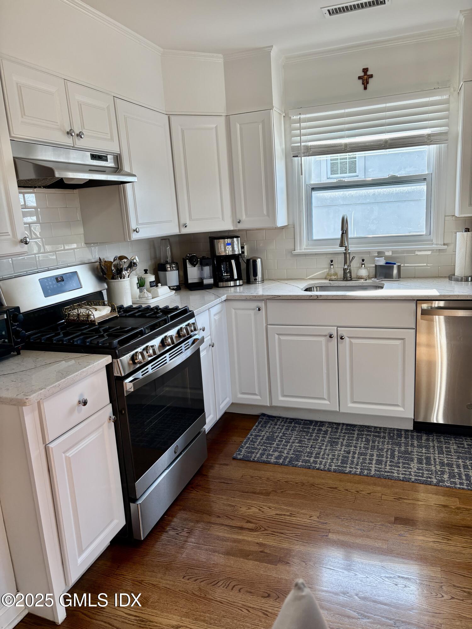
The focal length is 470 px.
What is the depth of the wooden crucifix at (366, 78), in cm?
317.0
